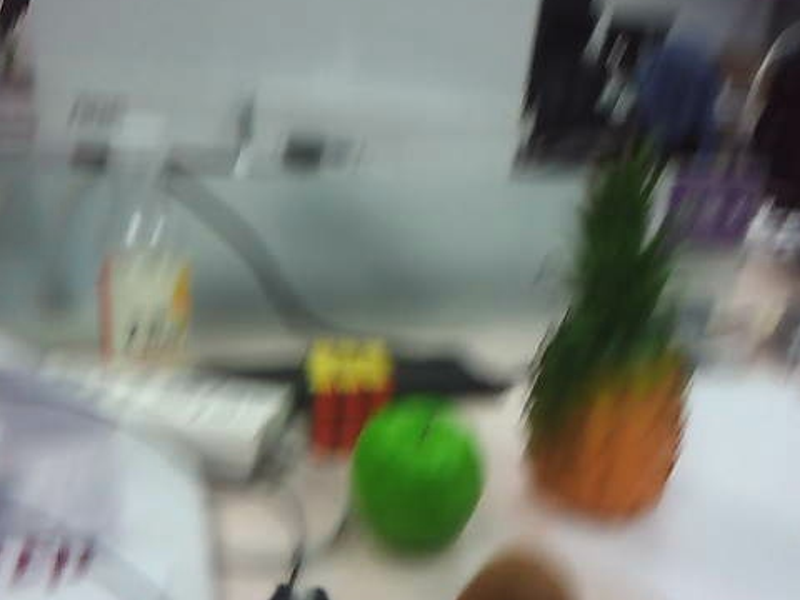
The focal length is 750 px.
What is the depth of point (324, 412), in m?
0.52
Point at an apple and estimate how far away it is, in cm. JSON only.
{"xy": [417, 462], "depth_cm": 41.6}
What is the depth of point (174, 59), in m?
0.80
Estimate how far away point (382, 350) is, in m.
0.75
